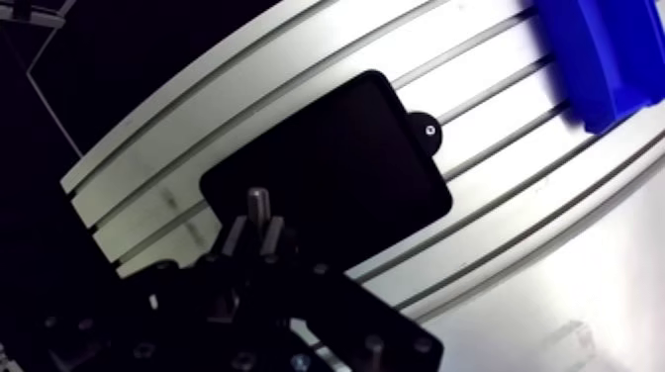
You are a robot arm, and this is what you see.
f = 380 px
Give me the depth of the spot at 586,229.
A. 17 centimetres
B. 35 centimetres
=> B.
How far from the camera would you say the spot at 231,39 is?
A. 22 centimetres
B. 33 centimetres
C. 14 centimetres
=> B.
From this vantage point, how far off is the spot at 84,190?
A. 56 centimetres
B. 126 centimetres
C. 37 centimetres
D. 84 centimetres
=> C.
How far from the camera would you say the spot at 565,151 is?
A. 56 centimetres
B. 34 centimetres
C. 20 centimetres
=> B.
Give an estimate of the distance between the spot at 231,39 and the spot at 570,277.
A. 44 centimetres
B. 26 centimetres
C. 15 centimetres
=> A.
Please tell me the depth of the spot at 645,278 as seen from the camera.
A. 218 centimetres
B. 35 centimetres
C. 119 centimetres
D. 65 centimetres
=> B.
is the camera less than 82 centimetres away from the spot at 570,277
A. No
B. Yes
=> B.
